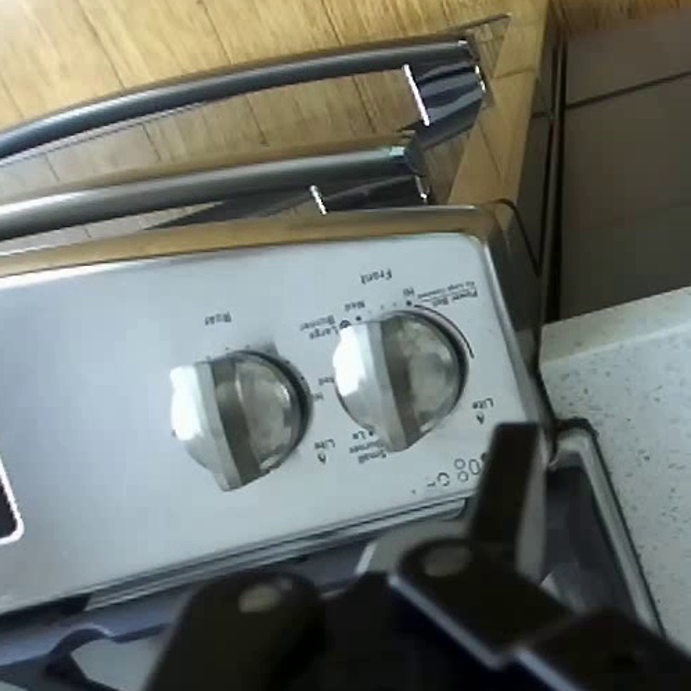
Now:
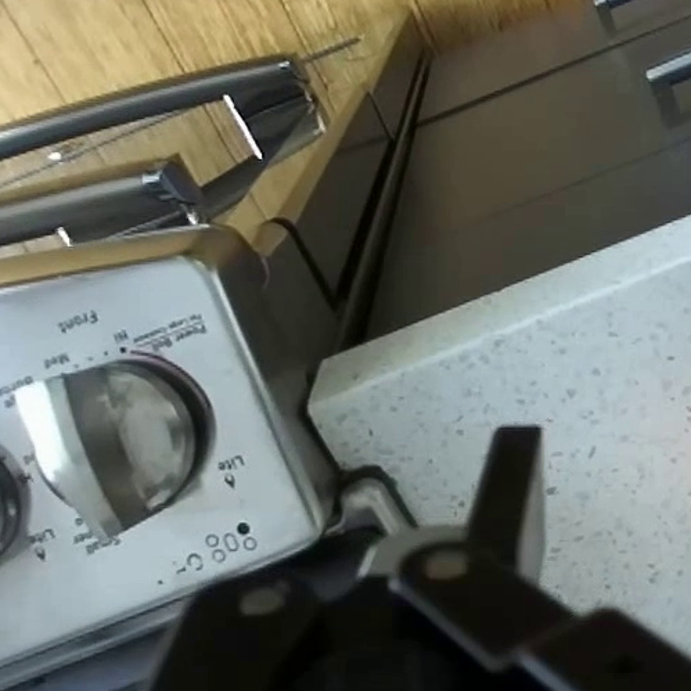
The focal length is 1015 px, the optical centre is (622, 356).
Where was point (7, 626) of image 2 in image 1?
[286, 512]
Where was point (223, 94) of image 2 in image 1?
[403, 64]
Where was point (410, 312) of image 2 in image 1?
[600, 290]
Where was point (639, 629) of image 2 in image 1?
on the gripper
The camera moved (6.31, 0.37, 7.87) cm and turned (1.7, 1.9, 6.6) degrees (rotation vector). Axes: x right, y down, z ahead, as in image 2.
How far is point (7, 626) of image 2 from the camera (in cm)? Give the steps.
Same point in image 1: (286, 512)
Lens distortion: small
Corrected for the turn = (286, 512) rotated by (-1.7, -1.9, -6.6) degrees = (269, 585)
Disparity in x = 269 − 7 = 262 px
Pixels from centre = 269 − 622 = -353 px
Depth = (focal length × move right − pixels from centre × move ahead) / disparity = (1015 × 6.31 − (-353) × 7.87) / 262 = (6404.65 − (-2778.11)) / 262 = 9182.76 / 262 = 35.0 cm
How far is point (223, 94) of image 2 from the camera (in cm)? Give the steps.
Same point in image 1: (403, 64)
Lens distortion: small
Corrected for the turn = (403, 64) rotated by (-1.7, -1.9, -6.6) degrees = (339, 123)
Disparity in x = 339 − 223 = 116 px
Pixels from centre = 339 − 622 = -283 px
Depth = (focal length × move right − pixels from centre × move ahead) / disparity = (1015 × 6.31 − (-283) × 7.87) / 116 = (6404.65 − (-2227.21)) / 116 = 8631.86 / 116 = 74.4 cm
